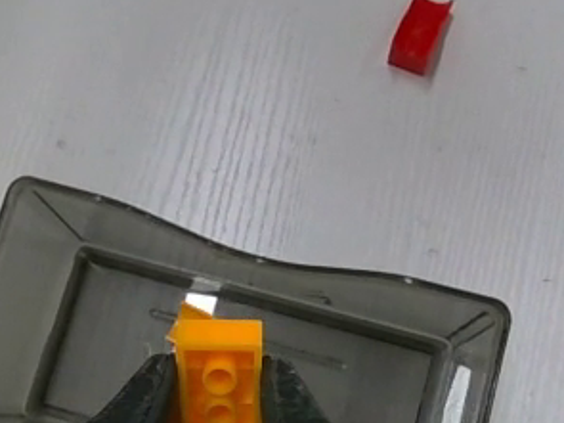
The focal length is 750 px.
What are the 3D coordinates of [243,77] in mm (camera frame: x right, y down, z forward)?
(-16, -55, 316)

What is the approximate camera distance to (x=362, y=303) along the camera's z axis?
263 millimetres

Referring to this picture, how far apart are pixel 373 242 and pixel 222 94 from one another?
3.43 inches

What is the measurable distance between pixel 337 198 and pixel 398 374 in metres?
0.073

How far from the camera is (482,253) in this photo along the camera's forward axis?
0.293 m

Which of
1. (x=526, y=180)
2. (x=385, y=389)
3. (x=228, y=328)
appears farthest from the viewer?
(x=526, y=180)

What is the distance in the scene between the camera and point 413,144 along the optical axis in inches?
12.06

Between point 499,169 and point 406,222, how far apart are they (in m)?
0.043

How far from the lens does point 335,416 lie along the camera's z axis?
10.81 inches

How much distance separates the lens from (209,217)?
0.298 meters

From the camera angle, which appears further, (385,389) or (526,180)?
(526,180)

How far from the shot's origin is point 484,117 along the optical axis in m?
0.309

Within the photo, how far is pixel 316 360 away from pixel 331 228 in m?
0.052

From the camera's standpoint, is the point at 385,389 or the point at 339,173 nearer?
the point at 385,389

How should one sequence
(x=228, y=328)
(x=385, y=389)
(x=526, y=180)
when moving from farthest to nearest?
(x=526, y=180) → (x=385, y=389) → (x=228, y=328)

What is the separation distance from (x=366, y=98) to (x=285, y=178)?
0.047 meters

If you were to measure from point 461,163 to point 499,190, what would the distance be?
1.8 cm

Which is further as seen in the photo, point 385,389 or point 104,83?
point 104,83

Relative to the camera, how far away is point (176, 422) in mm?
103

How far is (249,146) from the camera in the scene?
0.307 metres

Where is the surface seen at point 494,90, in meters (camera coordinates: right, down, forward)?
(0.086, -0.048, 0.312)

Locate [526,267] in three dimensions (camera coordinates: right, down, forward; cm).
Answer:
(9.4, 2.2, 29.1)

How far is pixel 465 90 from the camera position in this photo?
0.313 metres
